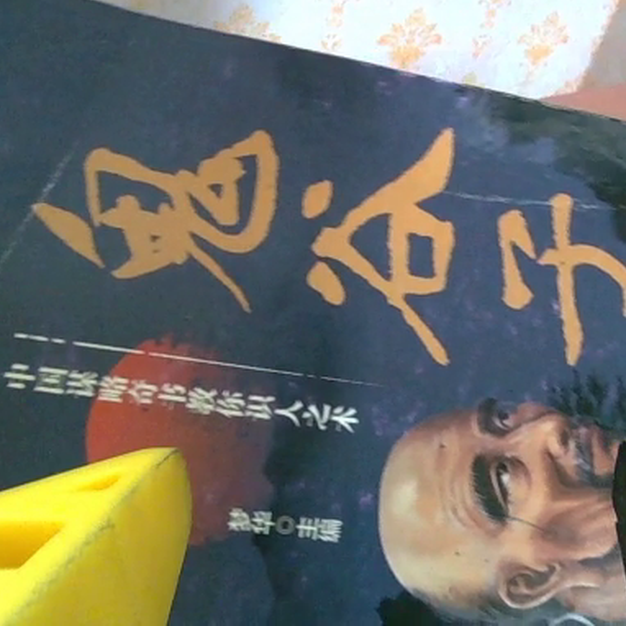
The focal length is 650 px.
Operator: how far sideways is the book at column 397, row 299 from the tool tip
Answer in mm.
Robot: From here, 2 mm to the left.
